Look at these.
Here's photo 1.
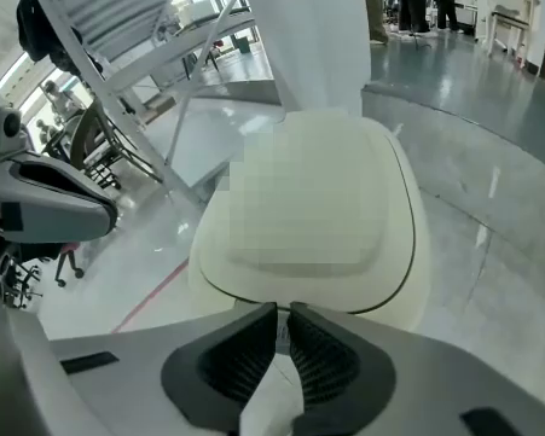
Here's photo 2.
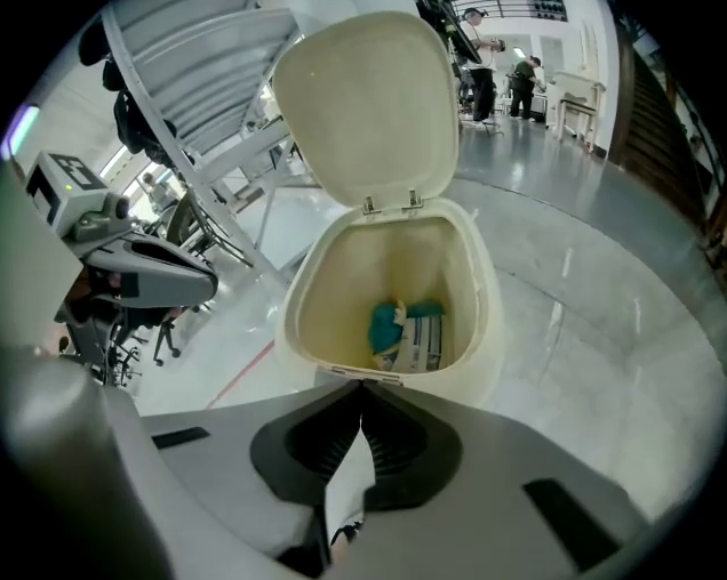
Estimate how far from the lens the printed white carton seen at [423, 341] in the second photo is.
363 millimetres
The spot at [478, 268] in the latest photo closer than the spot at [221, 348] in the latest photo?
Yep
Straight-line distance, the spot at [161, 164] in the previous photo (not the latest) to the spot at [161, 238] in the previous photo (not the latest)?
539 millimetres
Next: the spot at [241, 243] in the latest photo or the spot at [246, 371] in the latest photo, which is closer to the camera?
The spot at [241, 243] in the latest photo
